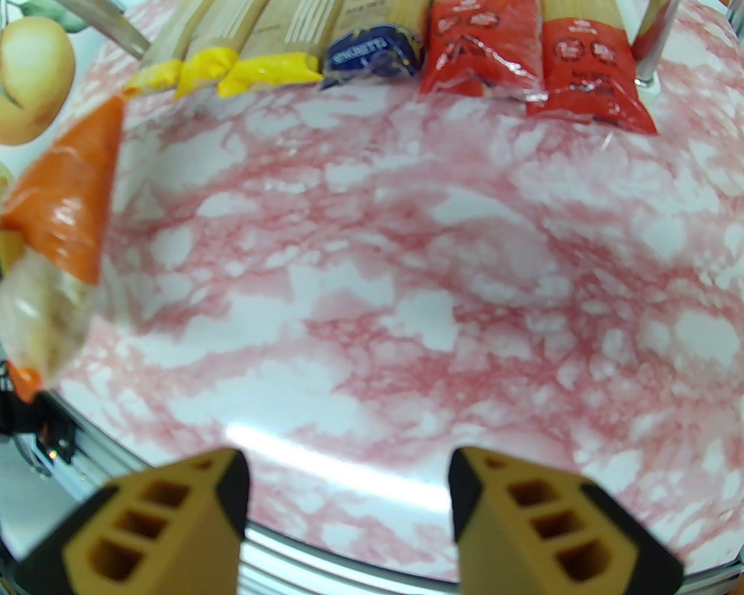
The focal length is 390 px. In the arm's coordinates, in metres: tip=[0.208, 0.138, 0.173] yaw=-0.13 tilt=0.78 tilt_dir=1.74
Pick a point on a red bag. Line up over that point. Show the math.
Red bag: at (484, 44)
Where the gripper would land: (425, 414)
Gap right in the image ~ 0.062 m
Gap up in the image ~ 0.196 m
Image right, in the arm's axes = (cos(yaw), sin(yaw)) = (cos(-0.13), sin(-0.13)) = (0.992, -0.130)
Image up, in the arm's axes = (-sin(yaw), cos(yaw)) = (0.130, 0.992)
Move = gap right * image right + gap up * image up = 0.062 * (0.992, -0.130) + 0.196 * (0.130, 0.992) = (0.087, 0.186) m
Target = tip + move = (0.208, 0.138) + (0.087, 0.186) = (0.295, 0.324) m
Length of the move = sqrt(0.087**2 + 0.186**2) = 0.205 m
Lined up before the move (within 0.02 m)? 0.205 >= 0.02, so no
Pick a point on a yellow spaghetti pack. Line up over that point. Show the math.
Yellow spaghetti pack: at (282, 52)
Where the gripper would land: (425, 414)
Gap right in the image ~ -0.067 m
Gap up in the image ~ 0.236 m
Image right, in the arm's axes = (cos(yaw), sin(yaw)) = (cos(-0.13), sin(-0.13)) = (0.992, -0.130)
Image up, in the arm's axes = (-sin(yaw), cos(yaw)) = (0.130, 0.992)
Move = gap right * image right + gap up * image up = -0.067 * (0.992, -0.130) + 0.236 * (0.130, 0.992) = (-0.036, 0.243) m
Target = tip + move = (0.208, 0.138) + (-0.036, 0.243) = (0.172, 0.381) m
Length of the move = sqrt((-0.036)**2 + 0.243**2) = 0.246 m
Lined up before the move (within 0.02 m)? 0.246 >= 0.02, so no
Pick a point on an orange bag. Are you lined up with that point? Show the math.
Orange bag: at (58, 205)
Where the gripper would land: (425, 414)
Gap right in the image ~ -0.238 m
Gap up in the image ~ 0.138 m
Image right, in the arm's axes = (cos(yaw), sin(yaw)) = (cos(-0.13), sin(-0.13)) = (0.992, -0.130)
Image up, in the arm's axes = (-sin(yaw), cos(yaw)) = (0.130, 0.992)
Move = gap right * image right + gap up * image up = -0.238 * (0.992, -0.130) + 0.138 * (0.130, 0.992) = (-0.218, 0.168) m
Target = tip + move = (0.208, 0.138) + (-0.218, 0.168) = (-0.010, 0.306) m
Length of the move = sqrt((-0.218)**2 + 0.168**2) = 0.275 m
Lined up (within 0.02 m)? 0.275 >= 0.02, so no
